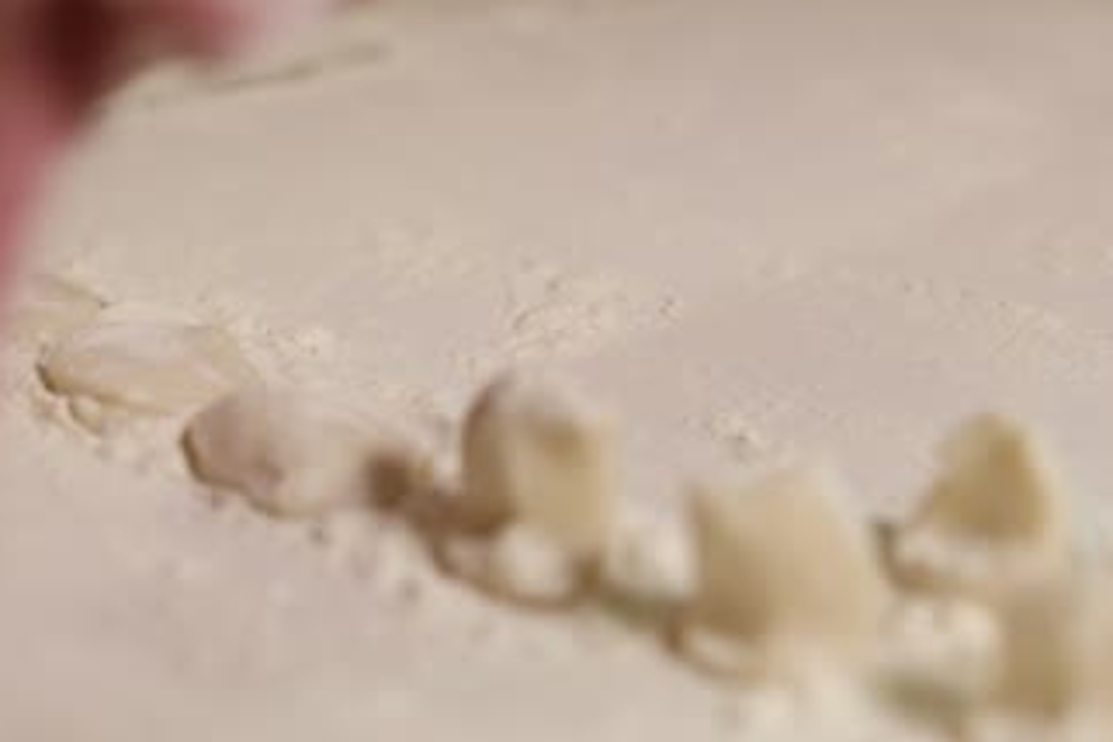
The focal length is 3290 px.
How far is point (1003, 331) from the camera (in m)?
0.511
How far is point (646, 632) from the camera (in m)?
0.416
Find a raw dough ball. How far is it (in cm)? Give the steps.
Pixel: (299, 452)
Edges: (185, 435), (424, 469)
Size in the image = √((424 − 185)² + (469 − 435)²) = 241 px
True size ≈ 3.3 cm
Distance from the camera = focal length × true size ÷ size in the image = 3290 × 3.3 ÷ 241 = 45.0 cm
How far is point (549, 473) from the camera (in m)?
0.421
